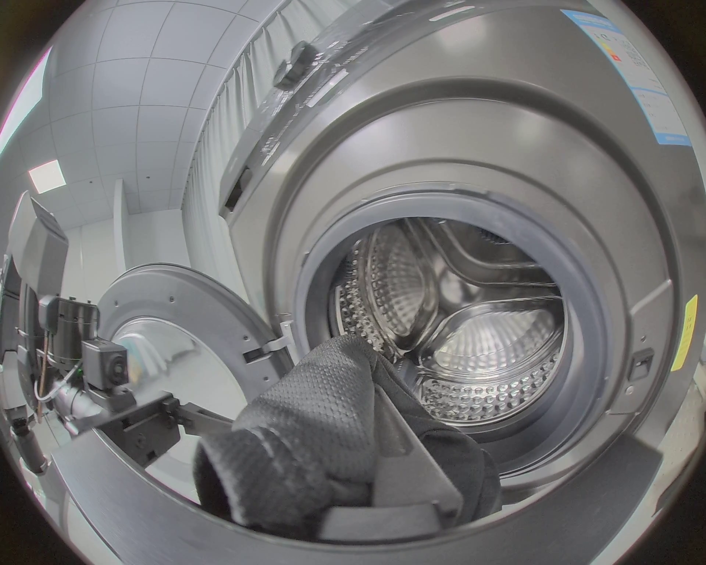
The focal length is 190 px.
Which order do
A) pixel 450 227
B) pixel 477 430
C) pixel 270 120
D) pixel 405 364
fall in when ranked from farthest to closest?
pixel 405 364 > pixel 450 227 > pixel 477 430 > pixel 270 120

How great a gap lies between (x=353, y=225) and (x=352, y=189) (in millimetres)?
33

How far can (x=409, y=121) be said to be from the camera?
0.106 m

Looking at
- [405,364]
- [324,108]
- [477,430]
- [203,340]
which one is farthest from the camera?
[405,364]

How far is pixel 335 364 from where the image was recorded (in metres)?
0.079

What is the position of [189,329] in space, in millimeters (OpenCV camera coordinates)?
(-247, 72, 229)

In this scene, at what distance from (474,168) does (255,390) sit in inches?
14.27

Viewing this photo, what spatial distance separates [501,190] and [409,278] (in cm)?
37.5

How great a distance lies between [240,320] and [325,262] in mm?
163

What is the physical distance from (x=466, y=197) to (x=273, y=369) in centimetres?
30.7

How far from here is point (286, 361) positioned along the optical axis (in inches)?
11.20

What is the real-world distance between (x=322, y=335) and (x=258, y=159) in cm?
26.2

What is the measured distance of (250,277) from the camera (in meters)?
0.309

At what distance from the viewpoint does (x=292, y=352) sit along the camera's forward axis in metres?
0.289

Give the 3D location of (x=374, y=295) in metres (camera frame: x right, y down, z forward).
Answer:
(0.054, 0.038, 0.510)

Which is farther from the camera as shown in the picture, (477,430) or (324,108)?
(477,430)

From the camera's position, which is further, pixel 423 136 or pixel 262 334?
pixel 262 334

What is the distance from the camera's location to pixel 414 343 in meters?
0.494

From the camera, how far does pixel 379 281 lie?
0.504 meters

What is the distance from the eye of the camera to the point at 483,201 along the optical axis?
0.313 feet

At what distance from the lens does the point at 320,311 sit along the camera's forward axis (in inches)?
10.60

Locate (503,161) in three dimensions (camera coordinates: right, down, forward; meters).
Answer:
(0.089, -0.072, 0.084)

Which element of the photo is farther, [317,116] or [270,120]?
[270,120]
